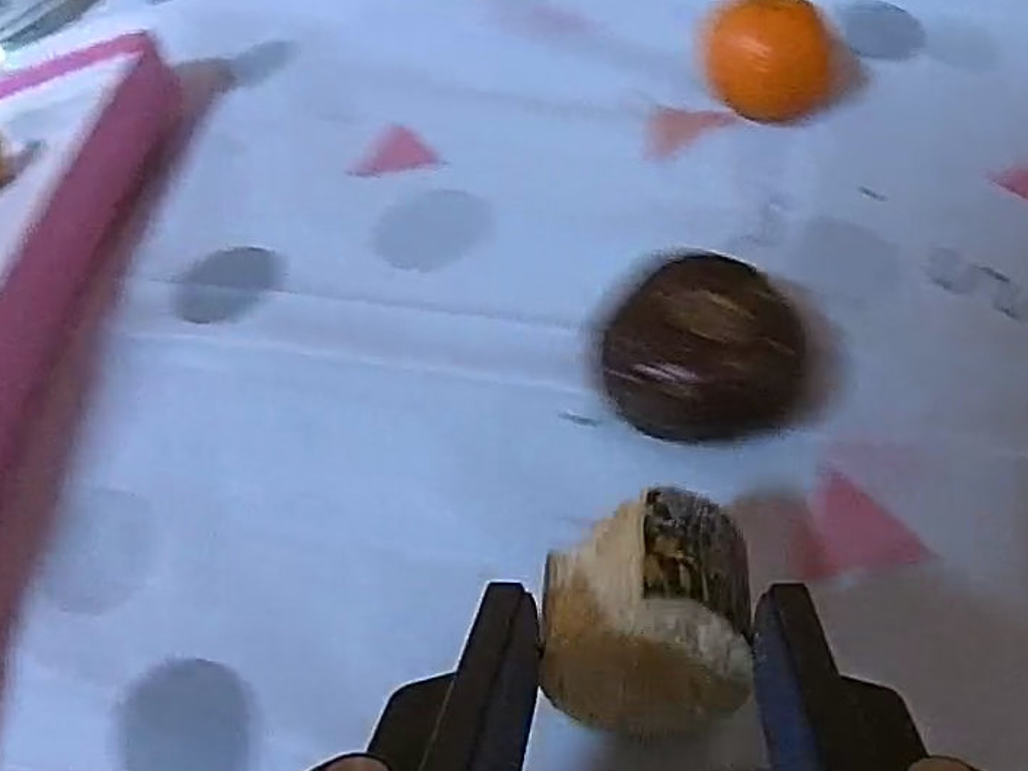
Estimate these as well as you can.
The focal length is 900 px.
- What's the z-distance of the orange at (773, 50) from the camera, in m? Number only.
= 0.234
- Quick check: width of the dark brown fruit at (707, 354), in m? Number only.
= 0.040
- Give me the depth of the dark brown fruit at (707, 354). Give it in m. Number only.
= 0.170
